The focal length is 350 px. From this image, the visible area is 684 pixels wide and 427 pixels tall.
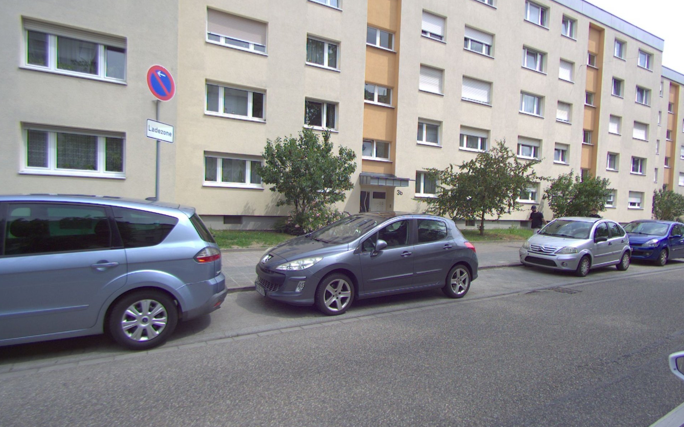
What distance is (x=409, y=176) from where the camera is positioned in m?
18.9

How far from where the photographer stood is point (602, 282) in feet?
27.0

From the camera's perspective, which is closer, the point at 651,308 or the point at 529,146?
the point at 651,308

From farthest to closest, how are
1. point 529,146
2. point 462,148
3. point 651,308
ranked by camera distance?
point 529,146, point 462,148, point 651,308

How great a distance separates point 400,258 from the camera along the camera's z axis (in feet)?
18.6

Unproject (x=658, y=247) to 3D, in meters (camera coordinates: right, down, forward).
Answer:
(10.74, 1.11, 11.93)

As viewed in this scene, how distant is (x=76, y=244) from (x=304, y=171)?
398 inches

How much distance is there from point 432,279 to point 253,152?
11.2 meters

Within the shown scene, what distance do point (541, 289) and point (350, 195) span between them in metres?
11.1

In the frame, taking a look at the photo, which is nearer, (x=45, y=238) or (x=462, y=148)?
(x=45, y=238)

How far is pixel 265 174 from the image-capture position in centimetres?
1309

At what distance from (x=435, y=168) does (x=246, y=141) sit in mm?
9199

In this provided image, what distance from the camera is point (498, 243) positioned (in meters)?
15.0

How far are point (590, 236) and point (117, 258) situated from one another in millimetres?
10991

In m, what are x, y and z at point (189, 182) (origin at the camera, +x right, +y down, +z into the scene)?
(-6.06, -1.20, 14.05)

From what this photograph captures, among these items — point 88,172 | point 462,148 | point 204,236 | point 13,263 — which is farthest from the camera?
point 462,148

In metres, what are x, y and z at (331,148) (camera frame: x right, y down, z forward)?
(-0.49, -2.99, 16.83)

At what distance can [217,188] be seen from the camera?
1454 centimetres

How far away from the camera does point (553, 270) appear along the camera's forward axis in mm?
9629

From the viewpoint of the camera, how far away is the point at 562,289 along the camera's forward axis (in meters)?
7.23

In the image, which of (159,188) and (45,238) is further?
(159,188)

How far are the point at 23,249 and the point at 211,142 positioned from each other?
11649 mm

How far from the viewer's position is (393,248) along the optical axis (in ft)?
19.0
